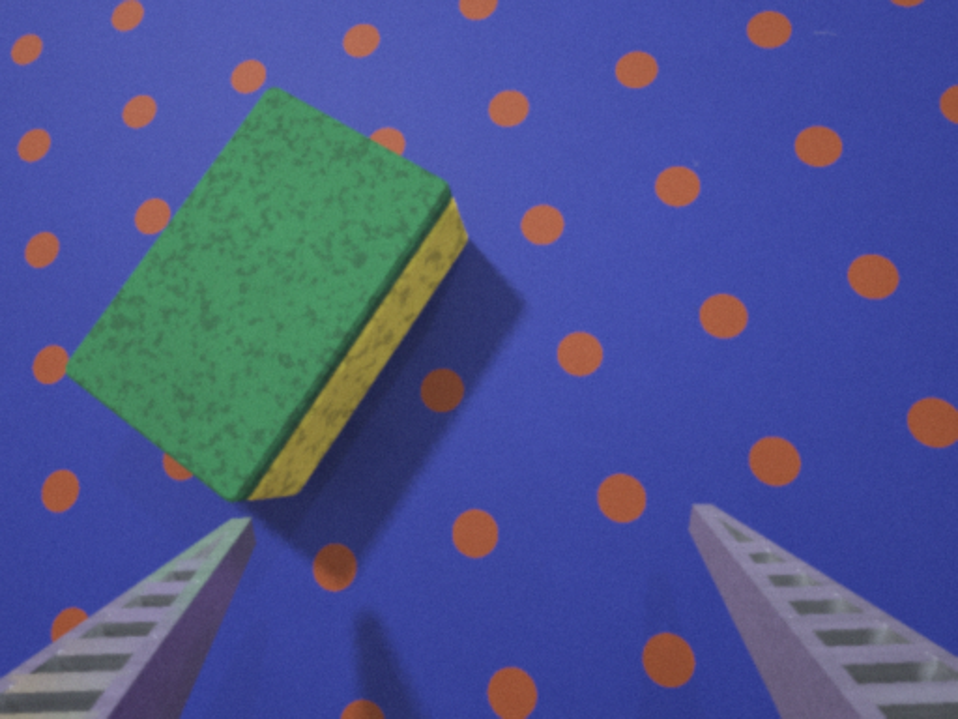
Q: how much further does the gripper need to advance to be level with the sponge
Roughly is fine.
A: Close to 1 in.
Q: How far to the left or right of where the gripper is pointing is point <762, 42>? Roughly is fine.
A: Close to 3 in right.
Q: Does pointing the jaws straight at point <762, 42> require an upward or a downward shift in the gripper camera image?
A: Looks like up.
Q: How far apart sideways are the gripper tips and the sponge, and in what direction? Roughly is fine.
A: Best guess: 2 in left.
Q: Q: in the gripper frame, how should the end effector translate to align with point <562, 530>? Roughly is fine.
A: Translate 1 in right and 1 in down.
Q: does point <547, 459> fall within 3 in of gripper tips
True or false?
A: true
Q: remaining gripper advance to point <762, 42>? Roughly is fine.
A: 3 in forward.
